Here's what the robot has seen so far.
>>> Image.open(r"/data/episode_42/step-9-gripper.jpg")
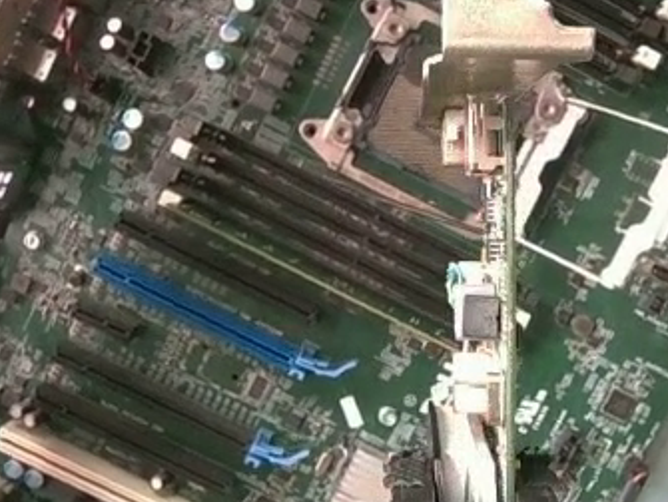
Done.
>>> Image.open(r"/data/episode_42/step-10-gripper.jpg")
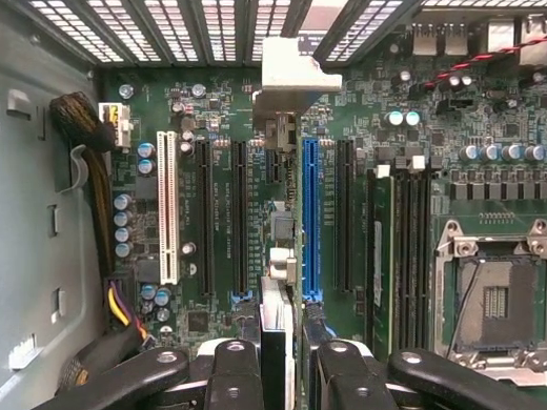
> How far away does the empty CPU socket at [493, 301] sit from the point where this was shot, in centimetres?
26.0
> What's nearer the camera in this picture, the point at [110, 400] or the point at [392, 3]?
point at [110, 400]
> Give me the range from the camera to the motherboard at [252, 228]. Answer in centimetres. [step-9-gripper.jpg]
32.9
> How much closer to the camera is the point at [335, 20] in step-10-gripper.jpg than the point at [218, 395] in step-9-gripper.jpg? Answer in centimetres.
17.0
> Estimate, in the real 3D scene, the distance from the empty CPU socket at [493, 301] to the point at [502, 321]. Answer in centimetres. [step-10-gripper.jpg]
1.4
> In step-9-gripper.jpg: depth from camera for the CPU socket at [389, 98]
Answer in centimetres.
32.1
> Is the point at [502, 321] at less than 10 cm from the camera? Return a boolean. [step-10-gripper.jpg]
false
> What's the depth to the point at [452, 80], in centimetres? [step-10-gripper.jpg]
23.7
